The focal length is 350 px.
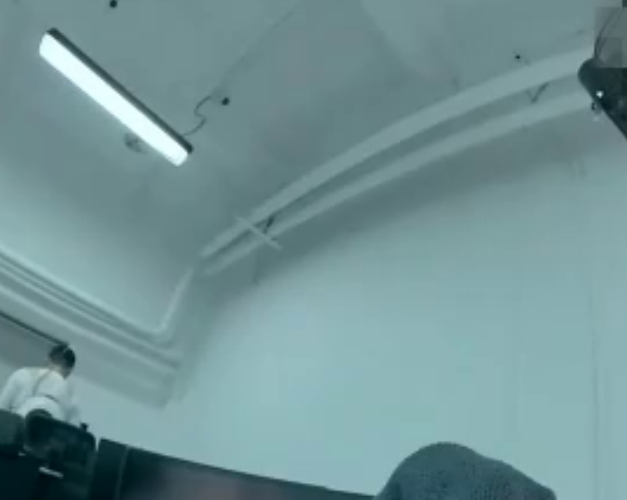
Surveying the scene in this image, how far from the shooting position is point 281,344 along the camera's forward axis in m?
2.353

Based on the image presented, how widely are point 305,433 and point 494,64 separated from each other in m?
2.269

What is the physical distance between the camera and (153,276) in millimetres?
3247

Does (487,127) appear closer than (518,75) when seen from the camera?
No

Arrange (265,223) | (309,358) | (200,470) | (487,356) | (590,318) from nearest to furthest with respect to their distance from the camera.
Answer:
(200,470)
(590,318)
(487,356)
(309,358)
(265,223)

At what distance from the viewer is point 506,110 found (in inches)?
60.21

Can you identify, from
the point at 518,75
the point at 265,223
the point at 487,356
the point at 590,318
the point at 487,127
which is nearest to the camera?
the point at 590,318

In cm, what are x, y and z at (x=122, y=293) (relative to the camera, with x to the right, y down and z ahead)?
(-159.6, 28.2, 303.5)

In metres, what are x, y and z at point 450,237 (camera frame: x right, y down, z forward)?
(0.685, -0.090, 1.764)

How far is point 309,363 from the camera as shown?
2.004 meters

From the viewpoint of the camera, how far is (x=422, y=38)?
192.5 cm

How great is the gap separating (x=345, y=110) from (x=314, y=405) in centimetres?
187.4

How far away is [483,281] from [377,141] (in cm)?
94.6

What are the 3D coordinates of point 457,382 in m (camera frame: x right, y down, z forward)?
(0.529, 0.489, 1.195)

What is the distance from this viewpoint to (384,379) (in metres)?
1.498

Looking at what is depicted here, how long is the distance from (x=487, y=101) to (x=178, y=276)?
113.15 inches

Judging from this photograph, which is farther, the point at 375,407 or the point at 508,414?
the point at 375,407

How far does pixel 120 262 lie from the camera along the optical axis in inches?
122.13

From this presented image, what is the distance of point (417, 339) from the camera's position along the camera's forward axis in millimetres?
1496

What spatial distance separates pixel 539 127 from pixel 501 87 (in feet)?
2.105

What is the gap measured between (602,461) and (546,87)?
63.53 inches

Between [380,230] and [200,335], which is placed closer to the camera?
[380,230]

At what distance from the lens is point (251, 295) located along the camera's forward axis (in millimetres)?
3213
